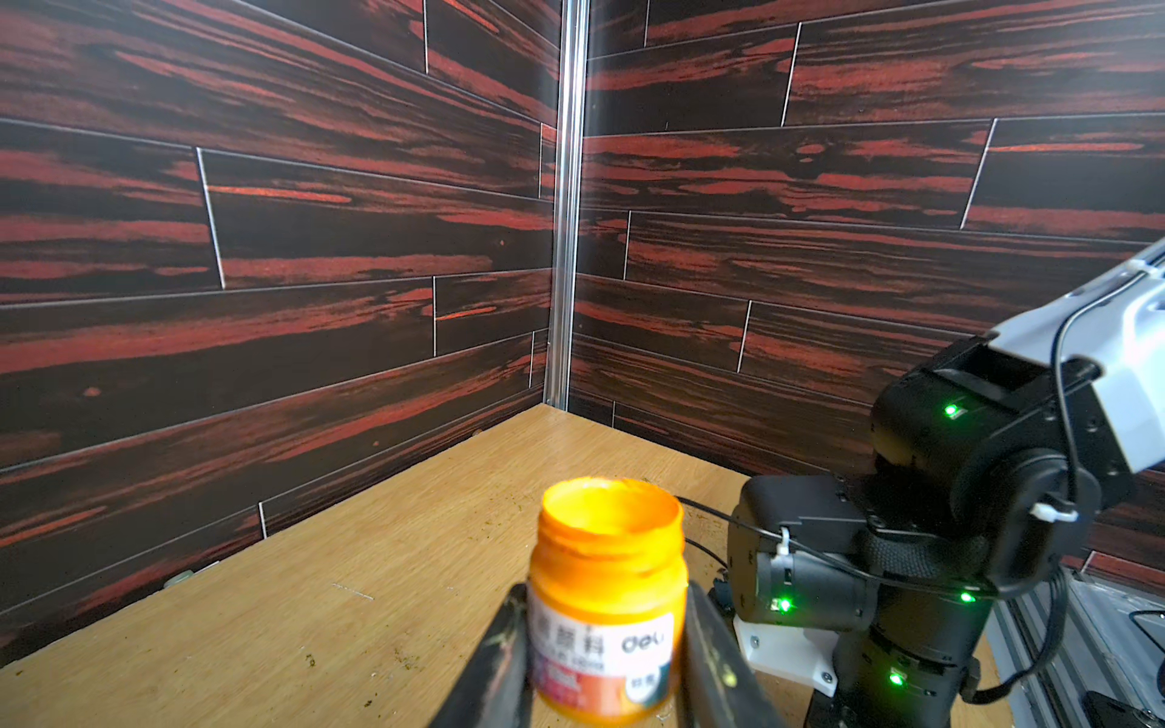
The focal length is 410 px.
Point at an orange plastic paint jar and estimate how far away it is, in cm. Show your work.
Pixel: (608, 569)
Endpoints: (528, 595), (685, 607)
Apparent span = sqrt((685 - 528)^2 + (607 - 595)^2) = 157 px
True span ≈ 2.9 cm
Distance from the camera = focal length * true span / apparent span = 410 * 2.9 / 157 = 7.6 cm
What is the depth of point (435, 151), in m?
0.52
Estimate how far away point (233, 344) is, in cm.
38.7
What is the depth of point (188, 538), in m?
0.40
